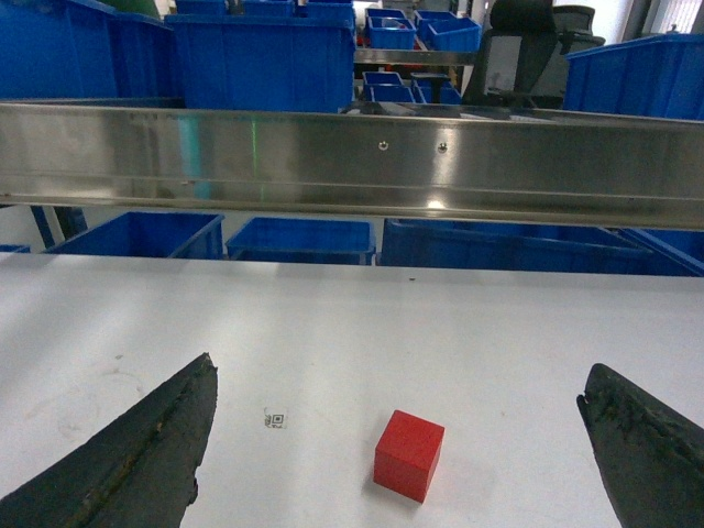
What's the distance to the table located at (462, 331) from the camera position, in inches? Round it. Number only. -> 17
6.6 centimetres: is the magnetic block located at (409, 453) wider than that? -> No.
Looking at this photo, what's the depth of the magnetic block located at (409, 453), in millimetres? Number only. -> 274
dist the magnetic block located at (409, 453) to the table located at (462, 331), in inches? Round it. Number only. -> 7
